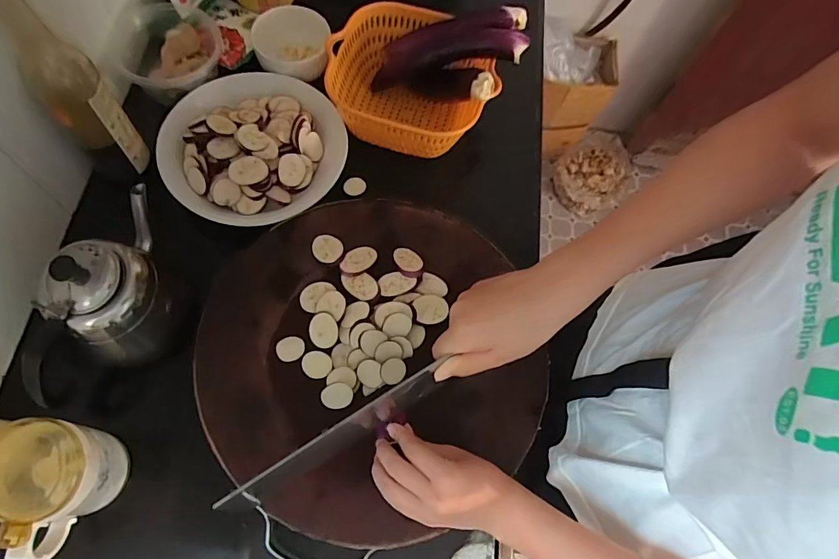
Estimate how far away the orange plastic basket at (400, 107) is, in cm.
57.5
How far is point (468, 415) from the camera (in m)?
0.44
